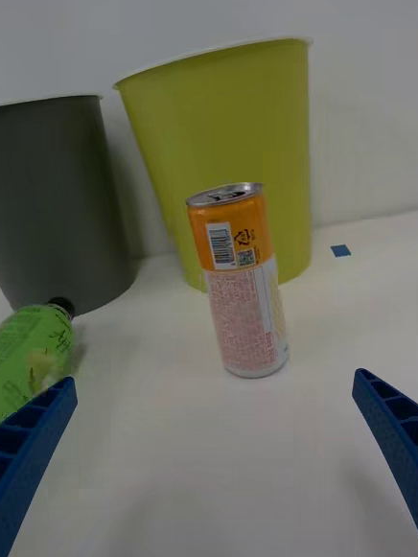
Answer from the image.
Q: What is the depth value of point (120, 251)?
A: 46.9 centimeters.
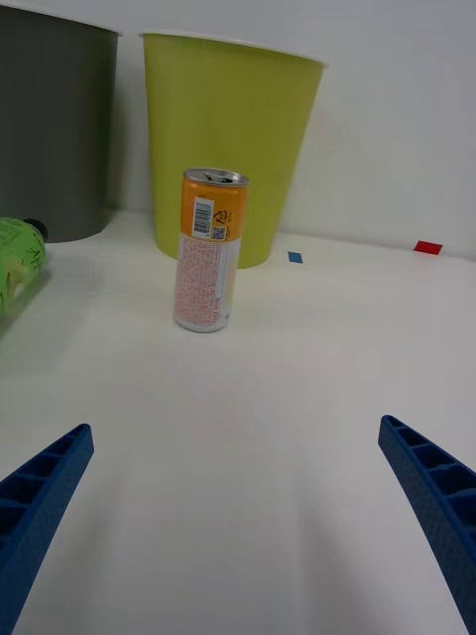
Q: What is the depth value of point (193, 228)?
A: 30.0 centimeters.
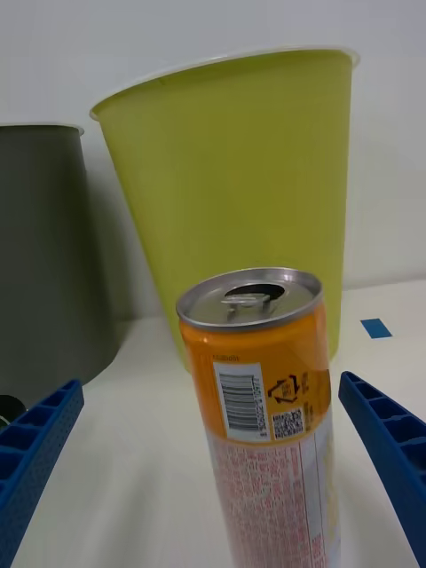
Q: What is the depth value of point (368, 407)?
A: 12.3 centimeters.
